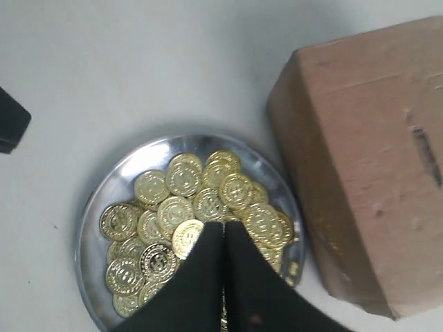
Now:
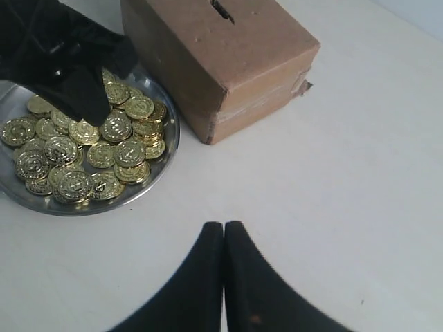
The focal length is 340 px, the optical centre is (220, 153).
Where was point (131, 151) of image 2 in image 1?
hidden
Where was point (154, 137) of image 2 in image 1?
hidden
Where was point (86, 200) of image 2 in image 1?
out of view
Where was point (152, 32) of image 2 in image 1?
[308, 152]
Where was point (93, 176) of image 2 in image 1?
hidden
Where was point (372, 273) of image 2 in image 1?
out of view
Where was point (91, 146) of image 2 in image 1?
hidden
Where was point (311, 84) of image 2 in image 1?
out of view
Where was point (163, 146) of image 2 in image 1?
hidden
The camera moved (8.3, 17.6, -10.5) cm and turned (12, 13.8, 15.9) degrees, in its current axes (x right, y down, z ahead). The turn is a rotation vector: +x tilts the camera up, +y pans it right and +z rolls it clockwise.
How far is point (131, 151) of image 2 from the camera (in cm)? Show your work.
In image 1: hidden, so can't triangulate
Estimated depth ≈ 36.6 cm
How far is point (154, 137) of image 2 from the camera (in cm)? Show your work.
In image 1: hidden, so can't triangulate
Estimated depth ≈ 38.2 cm
